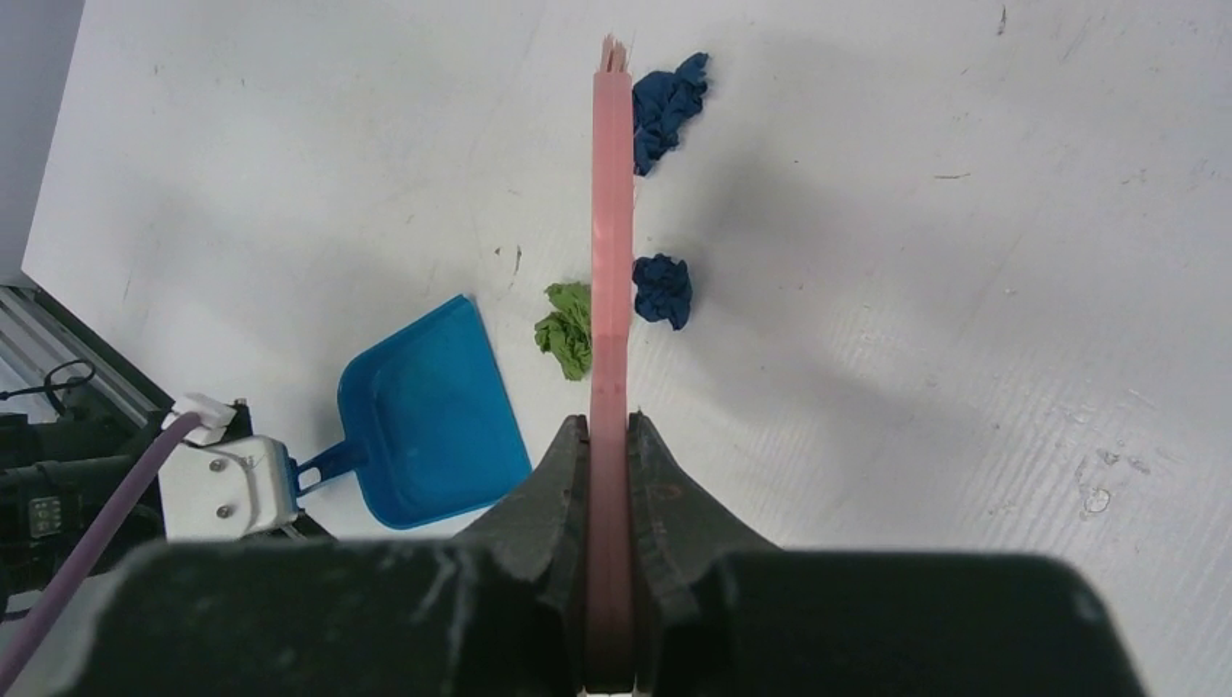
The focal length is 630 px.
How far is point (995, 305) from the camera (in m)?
0.264
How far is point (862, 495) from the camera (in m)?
0.285
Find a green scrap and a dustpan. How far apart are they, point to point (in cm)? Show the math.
Green scrap: at (562, 330), depth ≈ 34.6 cm
Dustpan: at (429, 449), depth ≈ 40.1 cm
Gap across the image ≈ 11.7 cm
Depth gap = 40.1 - 34.6 = 5.5 cm
Total distance = sqrt(gap across the image^2 + depth gap^2) = sqrt(11.7^2 + 5.5^2) = 12.9 cm
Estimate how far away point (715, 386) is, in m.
0.318
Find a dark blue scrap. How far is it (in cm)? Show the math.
Pixel: (660, 275)
Edge pixels: (663, 254), (663, 318)
Apparent size = 318 - 254 = 64 px
Actual size ≈ 3.2 cm
Depth = focal length * actual size / apparent size = 630 * 3.2 / 64 = 31.5 cm
